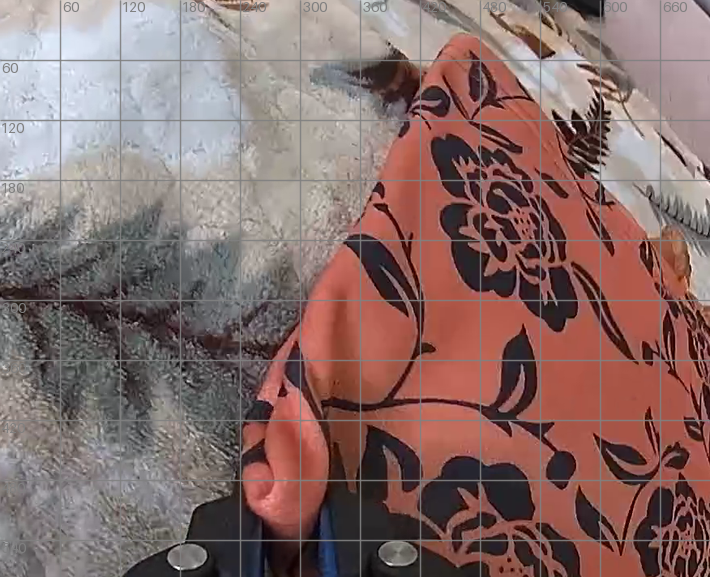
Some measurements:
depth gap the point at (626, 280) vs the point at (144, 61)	63 millimeters
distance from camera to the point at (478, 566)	115 millimeters
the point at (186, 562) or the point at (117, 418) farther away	the point at (117, 418)
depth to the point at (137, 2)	167 millimeters
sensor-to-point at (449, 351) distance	146 millimeters
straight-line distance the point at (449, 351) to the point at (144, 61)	142 millimeters
